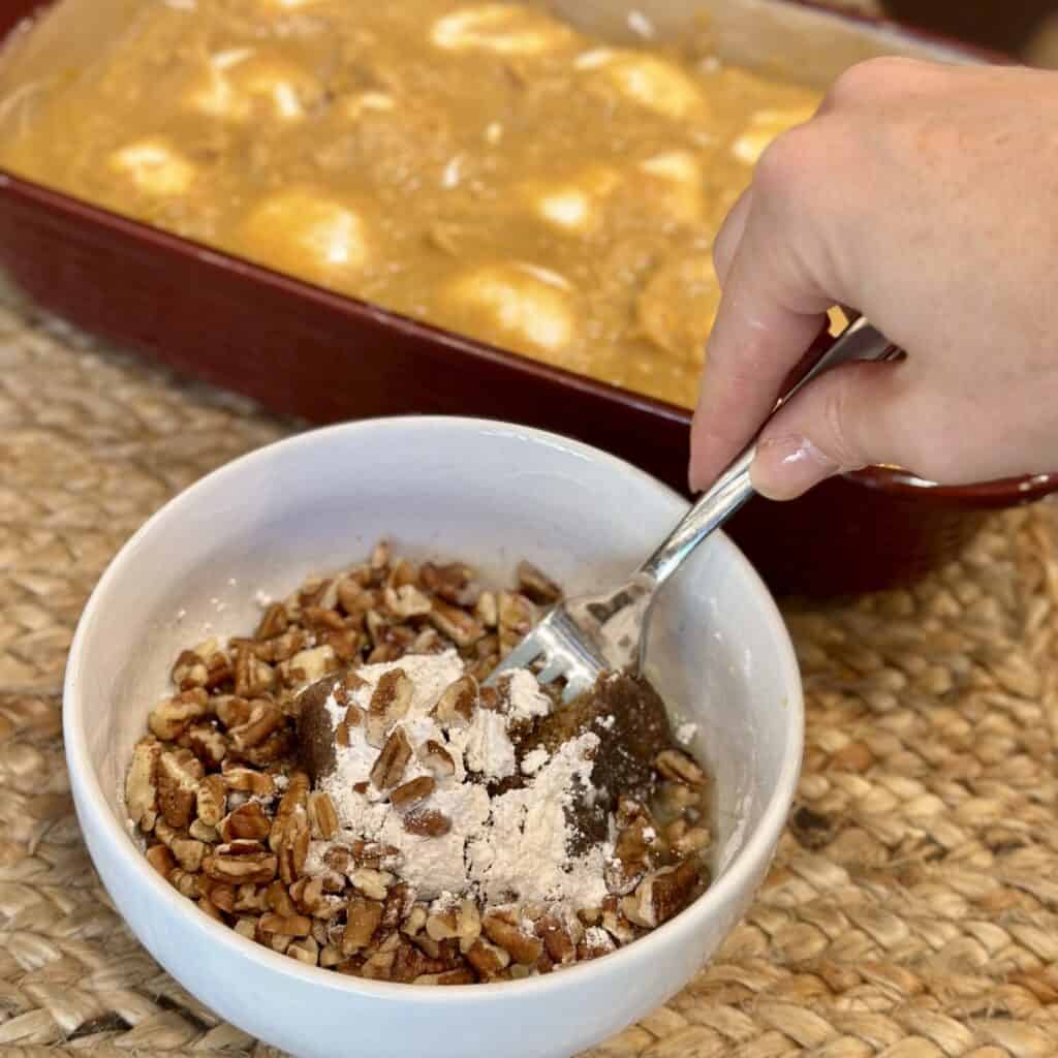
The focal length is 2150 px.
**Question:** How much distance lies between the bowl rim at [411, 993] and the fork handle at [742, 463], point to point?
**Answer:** 13.1 cm.

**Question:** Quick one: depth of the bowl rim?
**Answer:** 38.3 cm.

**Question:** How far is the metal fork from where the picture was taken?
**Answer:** 46.9 cm.

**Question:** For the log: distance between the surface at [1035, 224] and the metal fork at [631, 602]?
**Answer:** 14.1 cm.

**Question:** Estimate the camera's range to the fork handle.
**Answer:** 44.4 cm.

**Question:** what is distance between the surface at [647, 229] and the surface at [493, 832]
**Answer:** 23.0 cm.

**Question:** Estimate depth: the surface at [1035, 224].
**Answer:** 36.3 cm.

